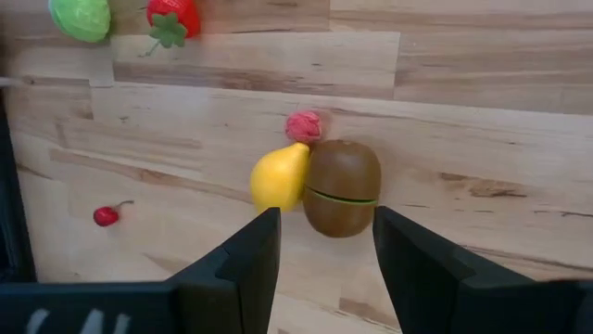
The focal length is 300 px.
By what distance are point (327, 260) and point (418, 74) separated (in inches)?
6.23

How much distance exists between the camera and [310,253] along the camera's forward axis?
257 mm

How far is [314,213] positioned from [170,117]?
0.594 ft

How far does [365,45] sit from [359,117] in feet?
0.159

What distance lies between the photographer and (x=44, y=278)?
462 millimetres

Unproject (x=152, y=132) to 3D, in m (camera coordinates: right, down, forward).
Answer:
(-0.150, -0.037, 0.302)

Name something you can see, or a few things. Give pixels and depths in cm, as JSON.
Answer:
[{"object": "yellow lemon", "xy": [280, 179], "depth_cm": 21.2}, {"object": "pink raspberry", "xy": [305, 125], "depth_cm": 21.2}, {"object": "brown kiwi", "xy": [342, 188], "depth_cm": 18.6}]

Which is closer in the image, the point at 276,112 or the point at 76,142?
the point at 276,112

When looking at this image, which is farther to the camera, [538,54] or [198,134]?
[198,134]

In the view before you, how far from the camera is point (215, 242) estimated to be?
0.299 metres

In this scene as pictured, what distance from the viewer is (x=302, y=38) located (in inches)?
8.71

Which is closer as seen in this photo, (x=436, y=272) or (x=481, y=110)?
(x=436, y=272)

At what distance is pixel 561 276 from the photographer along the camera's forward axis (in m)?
0.186

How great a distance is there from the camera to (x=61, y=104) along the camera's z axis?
1.156 ft

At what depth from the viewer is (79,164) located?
36.3cm

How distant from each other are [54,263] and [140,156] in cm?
27.6

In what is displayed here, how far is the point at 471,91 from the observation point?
0.186m

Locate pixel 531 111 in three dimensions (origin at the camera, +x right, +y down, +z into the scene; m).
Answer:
(0.136, -0.034, 0.176)
